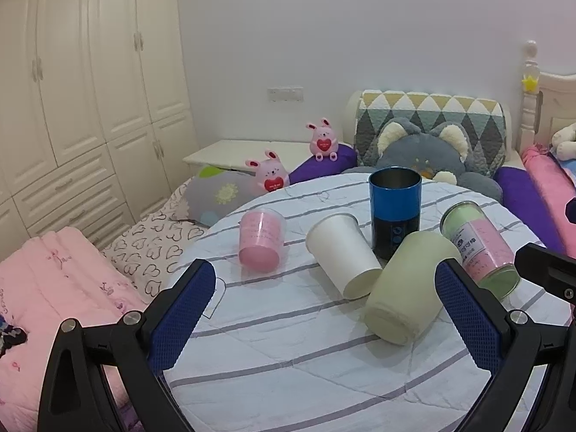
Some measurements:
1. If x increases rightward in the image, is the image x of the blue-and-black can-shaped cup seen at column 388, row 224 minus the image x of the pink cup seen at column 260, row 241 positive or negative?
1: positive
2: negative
1
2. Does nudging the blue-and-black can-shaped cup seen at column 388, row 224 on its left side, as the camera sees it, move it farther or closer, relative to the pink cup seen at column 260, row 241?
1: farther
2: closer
1
